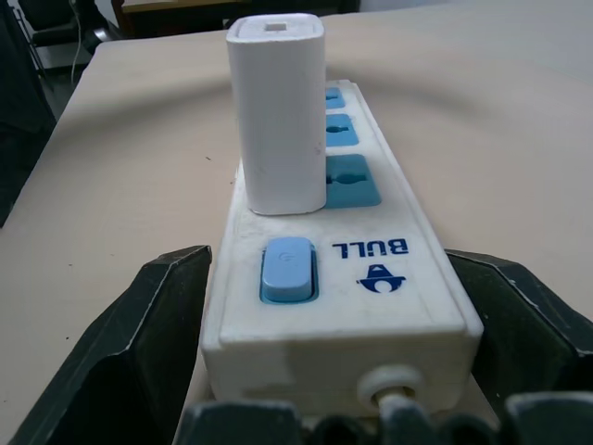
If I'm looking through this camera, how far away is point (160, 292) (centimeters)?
6.9
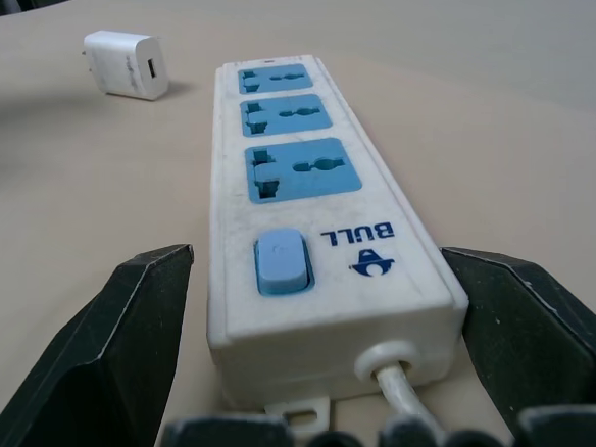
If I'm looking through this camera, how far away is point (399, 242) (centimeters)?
9.6
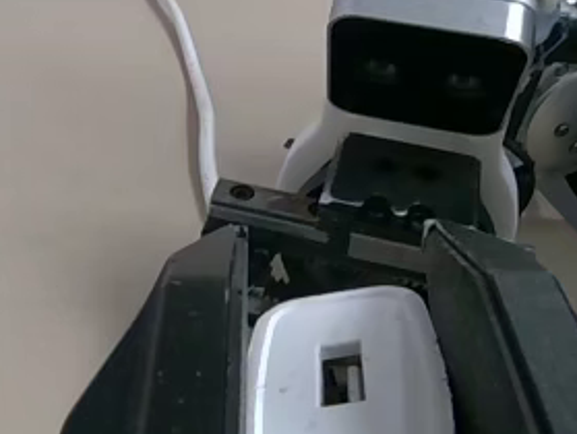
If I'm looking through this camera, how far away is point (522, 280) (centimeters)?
8.0
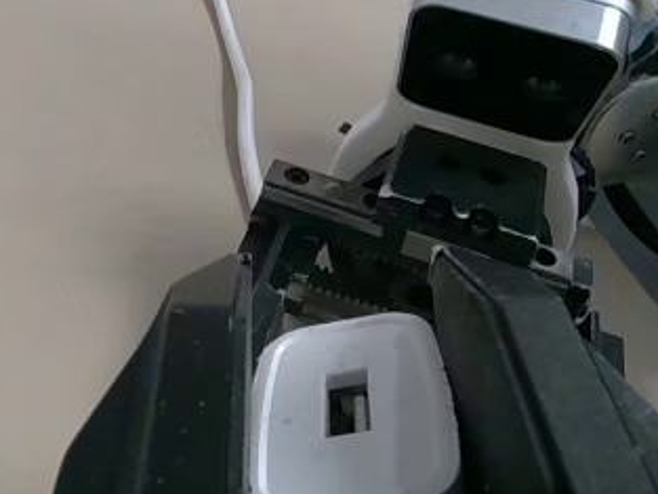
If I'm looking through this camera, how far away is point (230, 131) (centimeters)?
33.9
